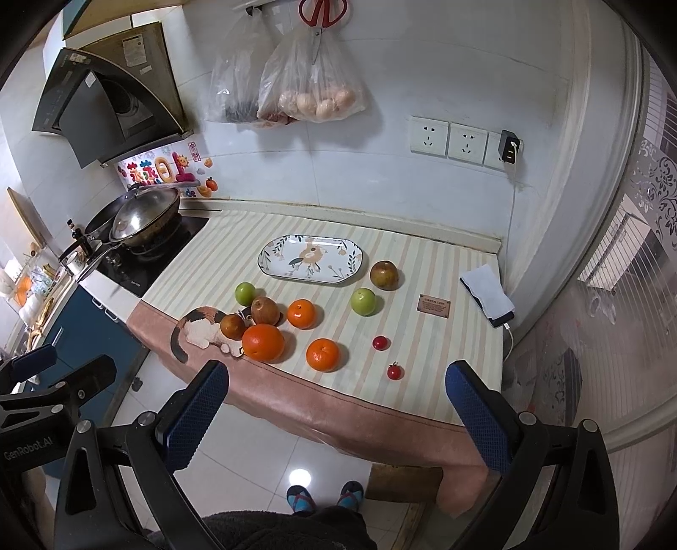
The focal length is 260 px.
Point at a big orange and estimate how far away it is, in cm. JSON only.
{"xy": [262, 340], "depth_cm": 48.2}
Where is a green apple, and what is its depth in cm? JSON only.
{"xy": [363, 300], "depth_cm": 53.8}
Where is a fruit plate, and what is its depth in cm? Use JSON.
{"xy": [328, 260], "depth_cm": 68.3}
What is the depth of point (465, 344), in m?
0.499
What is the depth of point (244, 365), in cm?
51.2
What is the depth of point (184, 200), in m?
0.975
